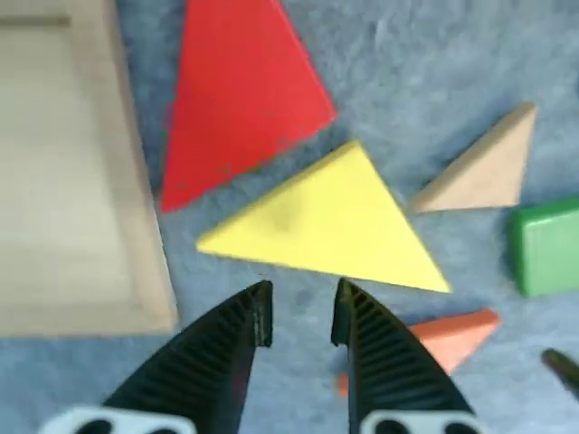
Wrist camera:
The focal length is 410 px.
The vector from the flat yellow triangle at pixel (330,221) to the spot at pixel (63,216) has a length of 0.098 m.
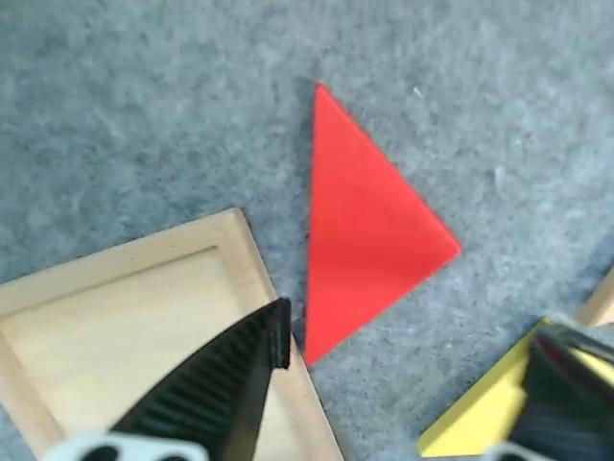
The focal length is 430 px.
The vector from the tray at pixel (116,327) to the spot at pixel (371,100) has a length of 0.127 m.
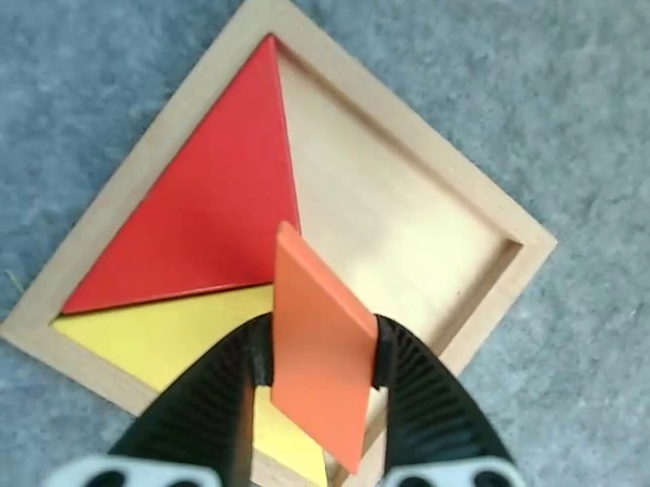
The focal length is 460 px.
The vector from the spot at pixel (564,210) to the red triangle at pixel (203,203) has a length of 0.122 m.
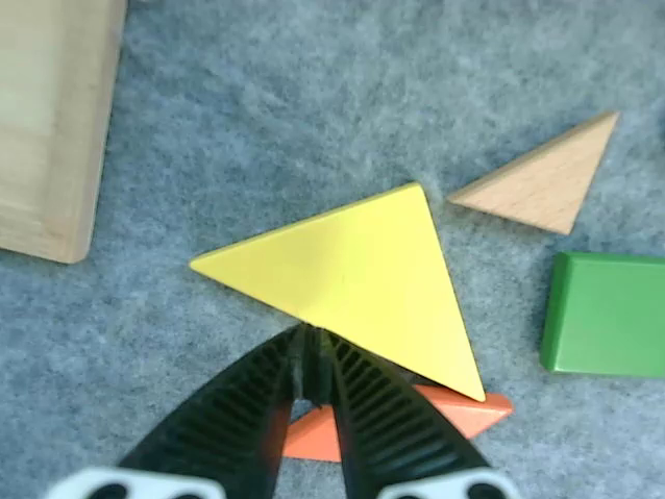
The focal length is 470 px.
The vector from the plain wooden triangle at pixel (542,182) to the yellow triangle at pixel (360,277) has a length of 0.055 m.
